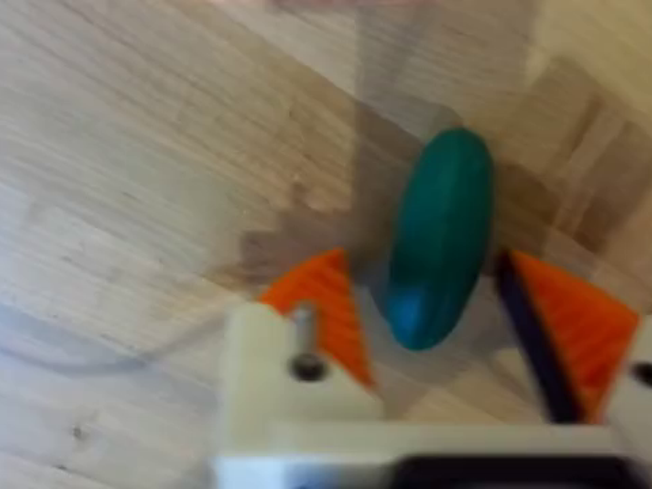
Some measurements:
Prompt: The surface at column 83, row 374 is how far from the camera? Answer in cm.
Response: About 21.5 centimeters.

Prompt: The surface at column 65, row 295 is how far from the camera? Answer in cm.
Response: About 19.6 centimeters.

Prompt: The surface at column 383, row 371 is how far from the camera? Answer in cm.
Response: About 22.8 centimeters.

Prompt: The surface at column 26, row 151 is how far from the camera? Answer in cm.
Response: About 16.9 centimeters.

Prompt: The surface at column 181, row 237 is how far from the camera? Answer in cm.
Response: About 18.8 centimeters.

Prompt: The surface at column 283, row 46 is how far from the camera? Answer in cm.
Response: About 16.1 centimeters.

